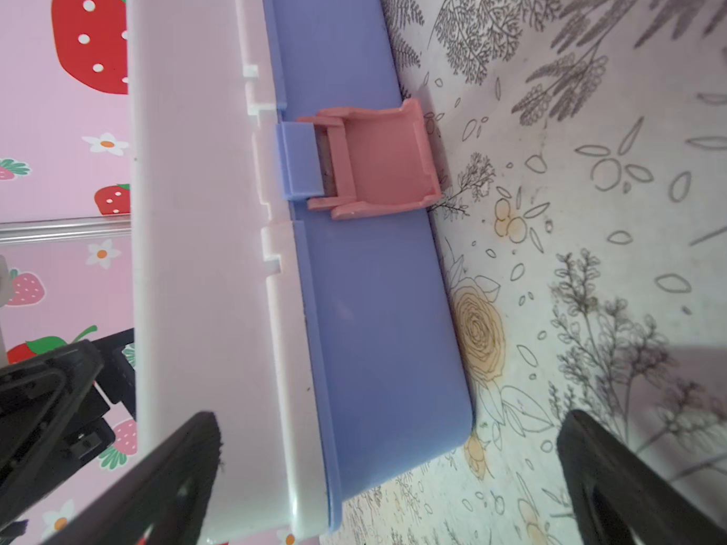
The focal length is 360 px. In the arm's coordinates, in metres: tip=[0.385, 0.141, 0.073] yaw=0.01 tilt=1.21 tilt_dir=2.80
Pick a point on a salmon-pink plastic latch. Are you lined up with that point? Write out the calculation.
Salmon-pink plastic latch: pixel (380, 176)
Spot straight below the gripper: (553, 384)
Error right in the picture ≈ -0.071 m
Error up in the picture ≈ 0.064 m
Picture right, in the arm's axes = (cos(yaw), sin(yaw)) = (cos(0.01), sin(0.01)) = (1.000, 0.010)
Picture up, in the arm's axes = (-sin(yaw), cos(yaw)) = (-0.010, 1.000)
Move = error right × picture right + error up × picture up = -0.071 × (1.000, 0.010) + 0.064 × (-0.010, 1.000) = (-0.072, 0.063) m
New position = tip + move = (0.385, 0.141) + (-0.072, 0.063) = (0.313, 0.204) m
Length of the move = √((-0.072)² + 0.063²) = 0.096 m
Lined up (within 0.02 m)? 0.096 ≥ 0.02, so no
